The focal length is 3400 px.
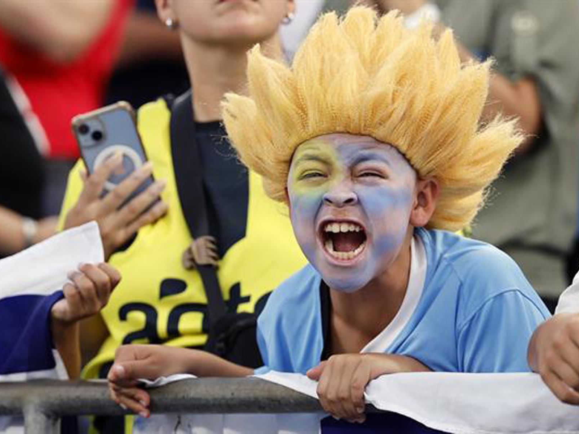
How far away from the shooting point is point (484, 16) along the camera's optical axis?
30.7 ft

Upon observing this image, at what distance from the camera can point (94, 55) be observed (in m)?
11.5

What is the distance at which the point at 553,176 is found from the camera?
30.9 feet

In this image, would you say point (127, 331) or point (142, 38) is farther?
point (142, 38)

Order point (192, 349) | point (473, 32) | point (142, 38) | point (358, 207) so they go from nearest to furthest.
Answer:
point (358, 207) → point (192, 349) → point (473, 32) → point (142, 38)

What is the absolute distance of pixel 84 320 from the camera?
8119 mm

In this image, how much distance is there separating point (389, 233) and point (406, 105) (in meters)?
0.24

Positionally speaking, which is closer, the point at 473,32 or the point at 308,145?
the point at 308,145

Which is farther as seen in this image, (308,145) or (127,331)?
(127,331)

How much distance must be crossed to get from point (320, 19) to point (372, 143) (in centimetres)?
47

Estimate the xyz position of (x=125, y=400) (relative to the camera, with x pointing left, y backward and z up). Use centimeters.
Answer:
(31, -642, -35)

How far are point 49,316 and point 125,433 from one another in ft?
1.72

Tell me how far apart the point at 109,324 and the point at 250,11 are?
83 centimetres

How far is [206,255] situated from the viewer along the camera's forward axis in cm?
783

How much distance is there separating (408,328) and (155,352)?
19.7 inches

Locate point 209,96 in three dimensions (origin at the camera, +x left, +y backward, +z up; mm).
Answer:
(197, -8407, 298)

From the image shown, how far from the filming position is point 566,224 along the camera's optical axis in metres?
9.37

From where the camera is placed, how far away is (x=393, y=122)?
635 centimetres

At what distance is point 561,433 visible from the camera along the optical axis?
5.51m

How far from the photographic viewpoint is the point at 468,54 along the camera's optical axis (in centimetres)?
889

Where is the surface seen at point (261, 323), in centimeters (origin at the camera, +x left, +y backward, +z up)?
(6, -714, -22)

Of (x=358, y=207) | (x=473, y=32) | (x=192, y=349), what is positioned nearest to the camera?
(x=358, y=207)

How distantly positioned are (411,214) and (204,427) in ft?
1.96
